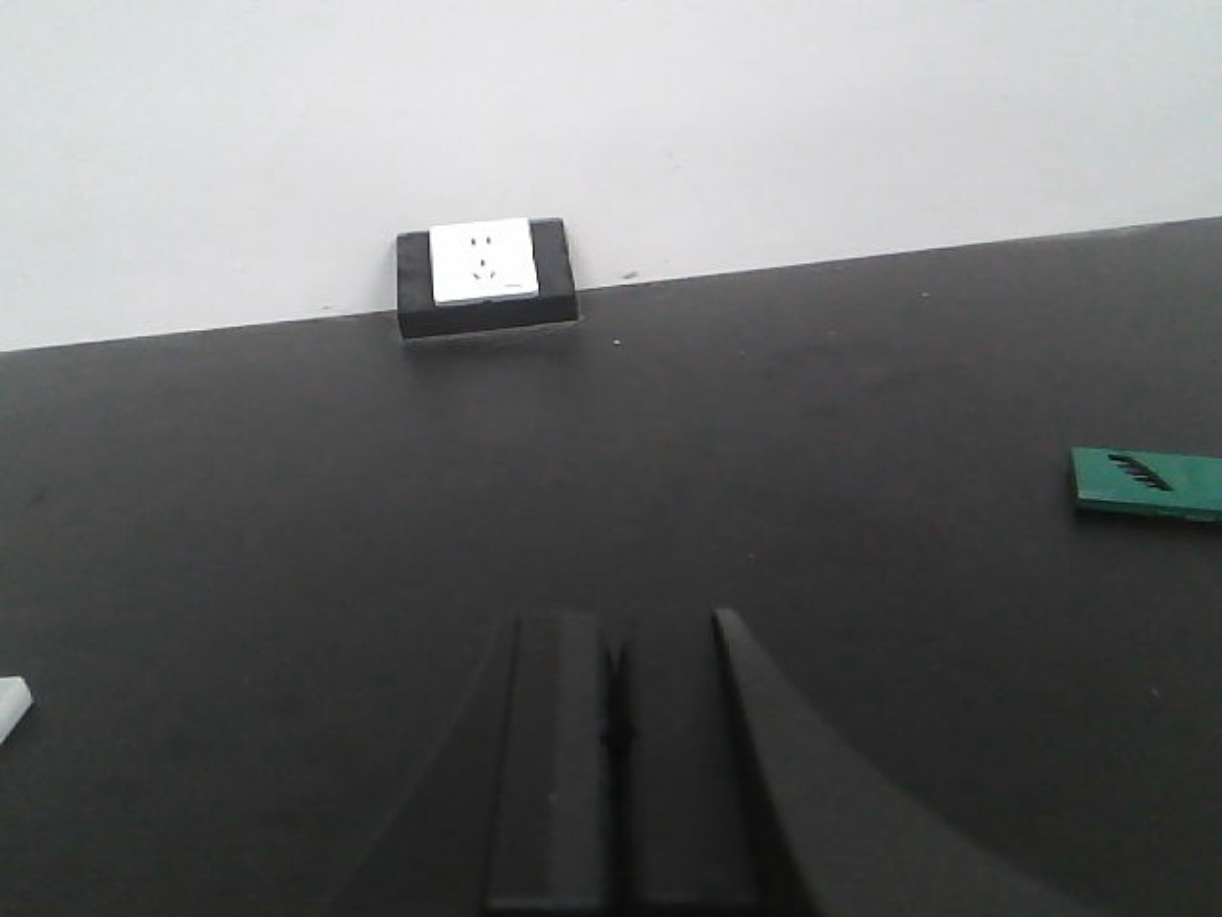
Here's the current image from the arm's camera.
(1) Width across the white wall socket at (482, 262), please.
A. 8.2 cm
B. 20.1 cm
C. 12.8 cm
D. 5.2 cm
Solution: A
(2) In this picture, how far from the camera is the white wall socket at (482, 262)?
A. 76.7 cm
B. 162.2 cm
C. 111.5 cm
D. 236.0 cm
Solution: A
